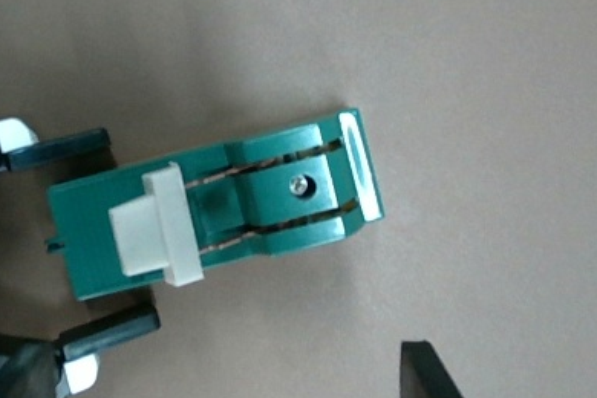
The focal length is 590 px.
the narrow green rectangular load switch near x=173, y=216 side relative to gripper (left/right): left
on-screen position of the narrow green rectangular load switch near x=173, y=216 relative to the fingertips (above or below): above
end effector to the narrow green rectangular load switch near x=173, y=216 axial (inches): 1.2
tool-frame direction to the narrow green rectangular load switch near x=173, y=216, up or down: up
